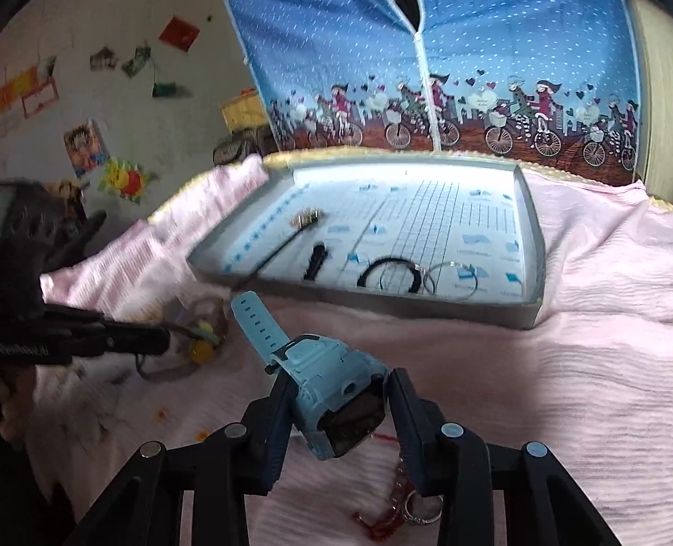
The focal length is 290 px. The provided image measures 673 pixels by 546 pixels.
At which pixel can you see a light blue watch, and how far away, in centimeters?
(319, 379), 9.7 centimeters

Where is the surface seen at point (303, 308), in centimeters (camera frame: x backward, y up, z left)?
(-23.3, -2.9, 2.7)

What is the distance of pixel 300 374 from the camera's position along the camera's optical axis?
10.2 cm

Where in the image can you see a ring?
[409,502]

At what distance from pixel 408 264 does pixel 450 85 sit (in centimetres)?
83.8

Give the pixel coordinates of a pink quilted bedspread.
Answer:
(607, 351)

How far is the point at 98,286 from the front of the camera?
296 millimetres

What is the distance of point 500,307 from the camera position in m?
0.16

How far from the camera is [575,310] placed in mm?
162

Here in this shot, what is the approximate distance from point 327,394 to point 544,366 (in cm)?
14.5

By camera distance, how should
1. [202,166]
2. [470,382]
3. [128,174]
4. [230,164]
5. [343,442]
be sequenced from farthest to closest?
[202,166] > [128,174] > [230,164] > [470,382] > [343,442]

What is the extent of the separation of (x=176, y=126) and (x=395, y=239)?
2.37 m

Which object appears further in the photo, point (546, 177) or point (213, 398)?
point (546, 177)

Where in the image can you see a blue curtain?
(489, 43)

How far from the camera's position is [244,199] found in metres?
0.39

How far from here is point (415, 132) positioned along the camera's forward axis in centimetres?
93.1

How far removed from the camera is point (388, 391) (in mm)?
103

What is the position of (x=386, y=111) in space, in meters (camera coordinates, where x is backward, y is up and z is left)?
(-0.926, 0.589, -0.174)

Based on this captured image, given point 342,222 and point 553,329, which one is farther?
point 342,222

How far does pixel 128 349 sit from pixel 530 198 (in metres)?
0.35

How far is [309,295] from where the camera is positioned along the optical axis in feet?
0.75
